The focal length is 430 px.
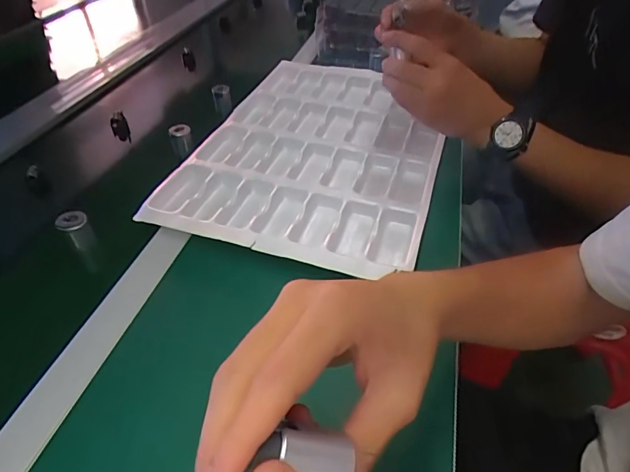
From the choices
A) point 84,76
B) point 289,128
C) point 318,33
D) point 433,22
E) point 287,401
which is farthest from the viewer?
point 84,76

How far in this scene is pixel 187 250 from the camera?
18.06 inches

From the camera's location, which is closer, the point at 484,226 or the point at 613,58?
the point at 613,58

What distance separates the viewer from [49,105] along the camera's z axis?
3.454ft

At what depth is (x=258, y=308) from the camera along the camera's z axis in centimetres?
43.1

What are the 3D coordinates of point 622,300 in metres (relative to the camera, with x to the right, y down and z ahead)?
(0.238, 0.050, 0.334)

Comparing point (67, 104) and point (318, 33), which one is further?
point (67, 104)

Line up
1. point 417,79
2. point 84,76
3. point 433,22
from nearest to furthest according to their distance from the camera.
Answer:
point 417,79, point 433,22, point 84,76

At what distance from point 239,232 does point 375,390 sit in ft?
0.951

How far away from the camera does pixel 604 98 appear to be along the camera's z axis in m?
0.508

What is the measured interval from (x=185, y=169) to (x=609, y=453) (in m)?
0.535

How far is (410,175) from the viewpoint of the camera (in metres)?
0.566

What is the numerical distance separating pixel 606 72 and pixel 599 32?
0.224 ft

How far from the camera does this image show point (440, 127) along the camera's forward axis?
1.764ft

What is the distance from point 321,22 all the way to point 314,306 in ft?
2.535

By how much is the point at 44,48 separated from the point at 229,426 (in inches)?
47.09

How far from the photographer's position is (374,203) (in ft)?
1.651

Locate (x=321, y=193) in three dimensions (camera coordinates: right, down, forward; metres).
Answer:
(0.008, -0.051, 0.516)

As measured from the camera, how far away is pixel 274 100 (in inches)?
27.00

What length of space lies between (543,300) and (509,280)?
40mm

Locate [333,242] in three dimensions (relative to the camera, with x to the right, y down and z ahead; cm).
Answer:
(2.0, 0.7, 46.3)

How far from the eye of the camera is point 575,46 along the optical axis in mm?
581

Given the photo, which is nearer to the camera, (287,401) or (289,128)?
(287,401)
